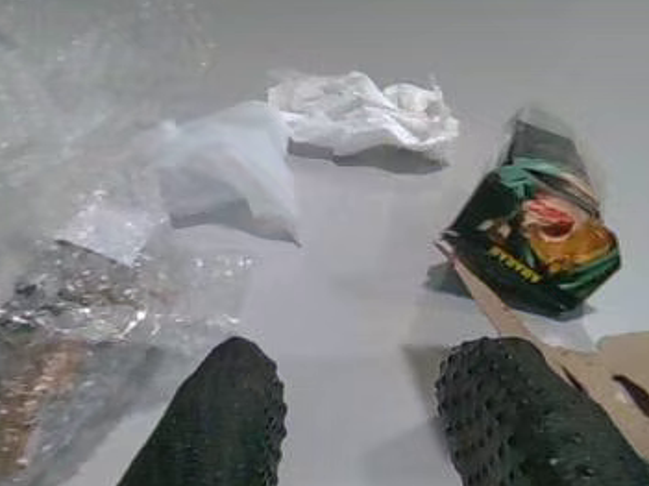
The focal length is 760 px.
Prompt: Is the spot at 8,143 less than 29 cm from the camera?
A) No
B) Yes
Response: B) Yes

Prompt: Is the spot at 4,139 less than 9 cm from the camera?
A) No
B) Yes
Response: A) No

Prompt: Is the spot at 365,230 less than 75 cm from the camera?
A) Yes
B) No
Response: A) Yes

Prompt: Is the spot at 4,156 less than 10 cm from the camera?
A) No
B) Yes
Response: A) No

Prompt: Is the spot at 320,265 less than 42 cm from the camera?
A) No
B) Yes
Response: B) Yes

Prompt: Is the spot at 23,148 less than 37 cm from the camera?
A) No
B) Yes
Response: B) Yes

